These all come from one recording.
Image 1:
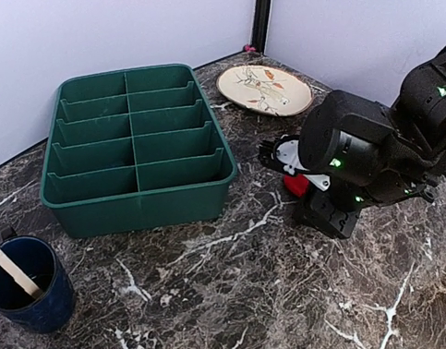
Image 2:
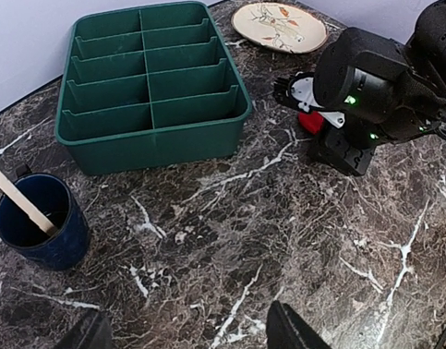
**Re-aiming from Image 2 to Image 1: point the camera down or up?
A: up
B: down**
A: up

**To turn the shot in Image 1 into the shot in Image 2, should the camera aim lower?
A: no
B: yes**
B: yes

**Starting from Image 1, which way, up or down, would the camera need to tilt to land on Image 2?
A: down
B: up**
A: down

